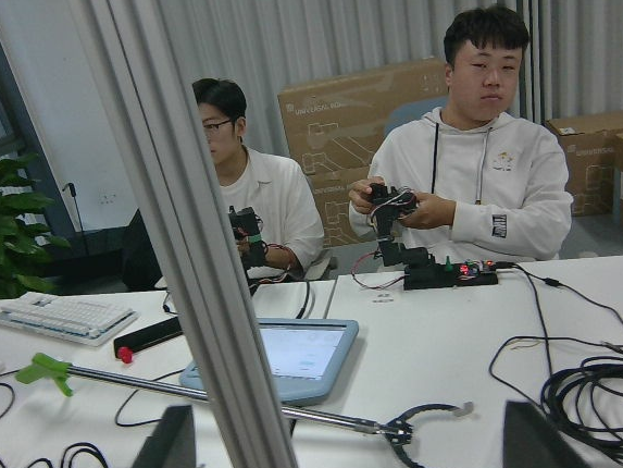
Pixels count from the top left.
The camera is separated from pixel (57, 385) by 1.03 m.
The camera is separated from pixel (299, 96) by 2.79 m.
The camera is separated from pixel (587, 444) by 0.67 m.
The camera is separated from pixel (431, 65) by 2.69 m.
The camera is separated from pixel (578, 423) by 0.70 m.
